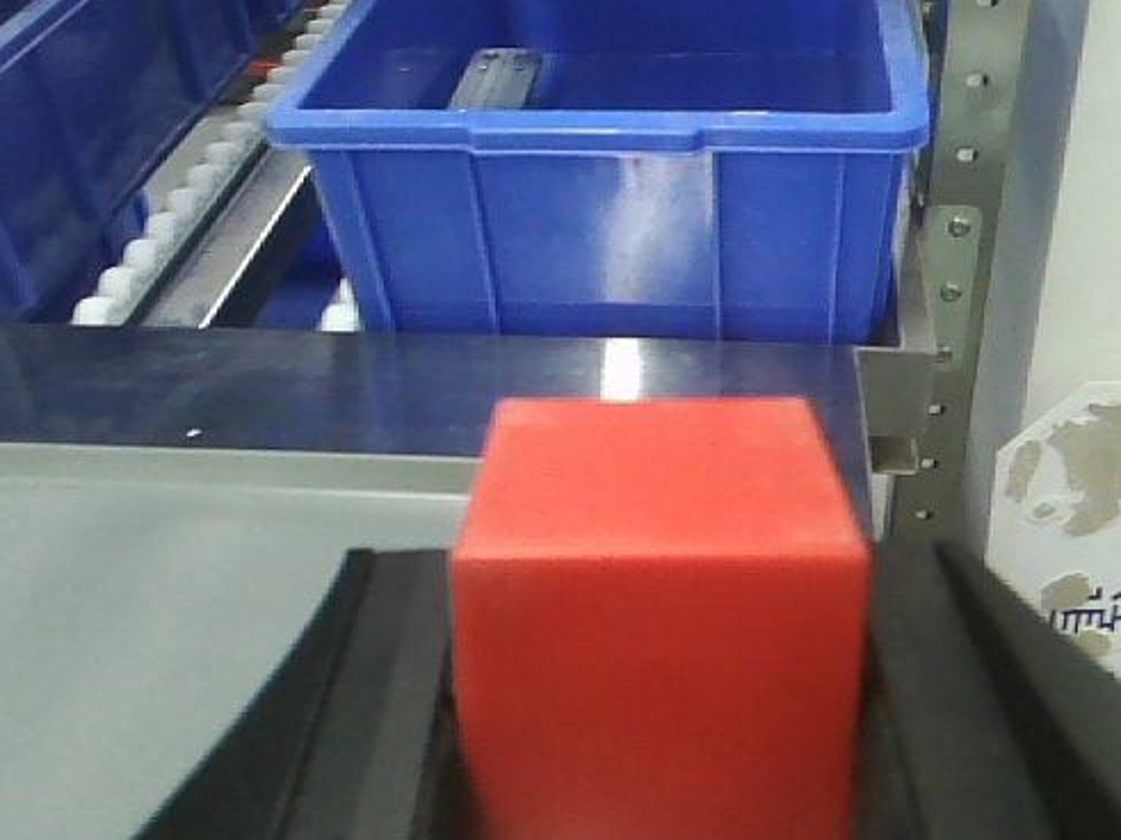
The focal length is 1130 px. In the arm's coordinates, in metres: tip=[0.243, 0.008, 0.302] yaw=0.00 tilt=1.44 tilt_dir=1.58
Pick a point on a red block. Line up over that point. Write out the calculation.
Red block: pixel (656, 642)
Where the gripper would land: (650, 600)
Error right in the image ≈ 0.001 m
Error up in the image ≈ -0.023 m
Image right, in the arm's axes = (cos(yaw), sin(yaw)) = (cos(0.00), sin(0.00)) = (1.000, 0.000)
Image up, in the arm's axes = (-sin(yaw), cos(yaw)) = (0.000, 1.000)
Move = error right × image right + error up × image up = 0.001 × (1.000, 0.000) + (-0.023) × (0.000, 1.000) = (0.001, -0.023) m
Goal = tip + move = (0.243, 0.008) + (0.001, -0.023) = (0.244, -0.015) m
Length of the move = √(0.001² + (-0.023)²) = 0.023 m
Lined up already (within 0.02 m)? 0.023 ≥ 0.02, so no
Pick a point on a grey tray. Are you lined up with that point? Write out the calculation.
Grey tray: pixel (78, 580)
Where the gripper would land: (650, 600)
Error right in the image ≈ -0.249 m
Error up in the image ≈ 0.276 m
Image right, in the arm's axes = (cos(yaw), sin(yaw)) = (cos(0.00), sin(0.00)) = (1.000, 0.000)
Image up, in the arm's axes = (-sin(yaw), cos(yaw)) = (0.000, 1.000)
Move = error right × image right + error up × image up = -0.249 × (1.000, 0.000) + 0.276 × (0.000, 1.000) = (-0.249, 0.276) m
Goal = tip + move = (0.243, 0.008) + (-0.249, 0.276) = (-0.006, 0.284) m
Length of the move = √((-0.249)² + 0.276²) = 0.372 m
Lined up (within 0.02 m)? 0.372 ≥ 0.02, so no
